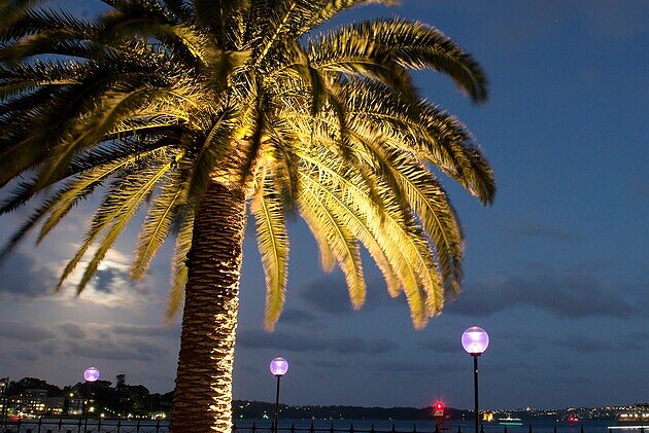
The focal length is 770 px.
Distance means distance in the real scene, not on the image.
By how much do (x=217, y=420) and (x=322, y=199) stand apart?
5.13 meters

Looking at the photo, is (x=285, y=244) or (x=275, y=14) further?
(x=285, y=244)

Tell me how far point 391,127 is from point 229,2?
3638 mm

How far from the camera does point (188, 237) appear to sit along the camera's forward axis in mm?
16701

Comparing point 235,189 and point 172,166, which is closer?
point 235,189

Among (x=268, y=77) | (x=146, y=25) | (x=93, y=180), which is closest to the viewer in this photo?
(x=146, y=25)

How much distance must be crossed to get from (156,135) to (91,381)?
24865mm

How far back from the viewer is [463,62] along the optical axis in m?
10.9

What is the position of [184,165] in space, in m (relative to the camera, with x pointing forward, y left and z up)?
(12.52, 2.17, 0.82)

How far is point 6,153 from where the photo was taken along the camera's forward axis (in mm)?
10621

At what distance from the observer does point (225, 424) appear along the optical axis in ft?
35.6

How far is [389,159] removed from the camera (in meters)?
12.2

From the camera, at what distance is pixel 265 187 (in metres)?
15.8

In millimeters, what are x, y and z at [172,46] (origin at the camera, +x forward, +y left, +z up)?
(11203, 2133, 2418)

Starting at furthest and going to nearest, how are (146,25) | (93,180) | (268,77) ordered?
1. (93,180)
2. (268,77)
3. (146,25)

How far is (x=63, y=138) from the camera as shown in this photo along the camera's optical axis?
1054cm

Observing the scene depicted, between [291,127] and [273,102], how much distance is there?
71 cm

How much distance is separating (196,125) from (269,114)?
1.20m

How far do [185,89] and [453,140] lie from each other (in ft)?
13.2

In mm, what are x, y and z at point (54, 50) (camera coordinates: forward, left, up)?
(11327, 3772, 2347)

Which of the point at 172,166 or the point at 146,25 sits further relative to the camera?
the point at 172,166

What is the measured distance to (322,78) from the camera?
32.8ft

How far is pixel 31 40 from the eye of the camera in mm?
10911
